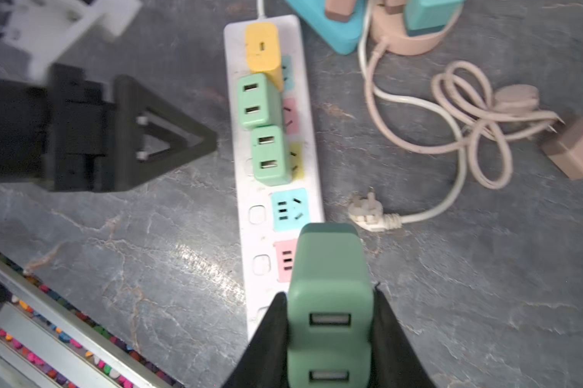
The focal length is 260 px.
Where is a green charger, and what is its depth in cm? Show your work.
Position in the image: (329, 295)
Edge pixels: (287, 310), (372, 312)
Size in pixels = √((372 - 287)² + (312 - 310)²) = 85 px
Real size ≈ 2.6 cm
Depth = focal length · real size / size in pixels = 260 · 2.6 / 85 = 8.0 cm
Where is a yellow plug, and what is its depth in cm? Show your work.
Position in the image: (260, 37)
Edge pixels: (246, 59), (281, 55)
Size in pixels = √((281 - 246)² + (59 - 55)²) = 35 px
Real size ≈ 2.9 cm
Depth = focal length · real size / size in pixels = 260 · 2.9 / 35 = 21.5 cm
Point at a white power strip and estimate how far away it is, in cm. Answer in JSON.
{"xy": [275, 209], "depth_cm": 24.1}
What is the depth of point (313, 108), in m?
0.285
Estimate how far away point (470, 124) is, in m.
0.265
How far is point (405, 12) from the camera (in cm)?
25.5
